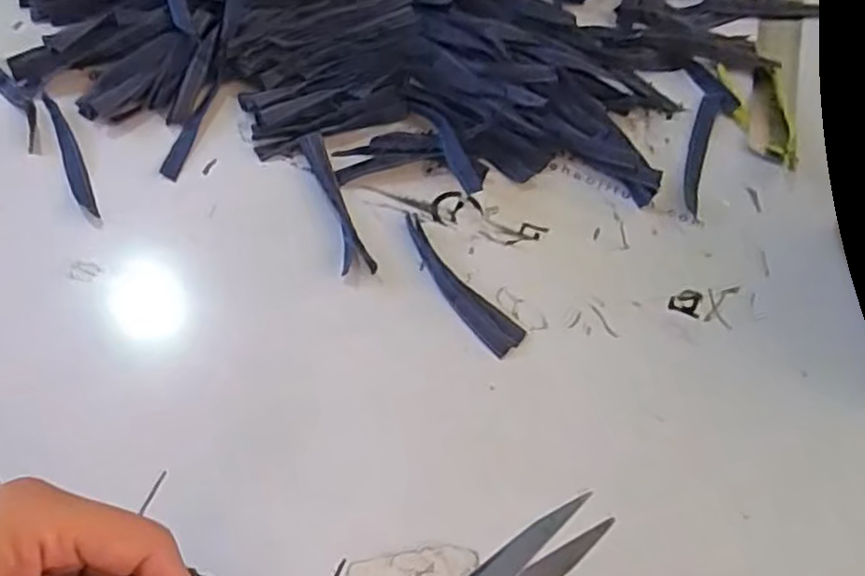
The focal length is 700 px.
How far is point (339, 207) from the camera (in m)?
0.367
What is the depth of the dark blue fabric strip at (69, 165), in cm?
37.9
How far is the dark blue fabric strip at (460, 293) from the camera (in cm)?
35.7
